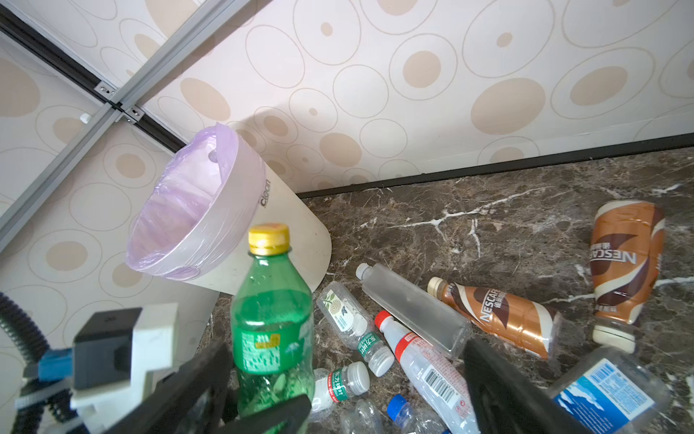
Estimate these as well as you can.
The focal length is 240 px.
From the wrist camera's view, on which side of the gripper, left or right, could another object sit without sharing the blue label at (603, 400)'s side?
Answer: Left
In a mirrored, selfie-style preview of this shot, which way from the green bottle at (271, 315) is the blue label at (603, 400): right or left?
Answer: Left
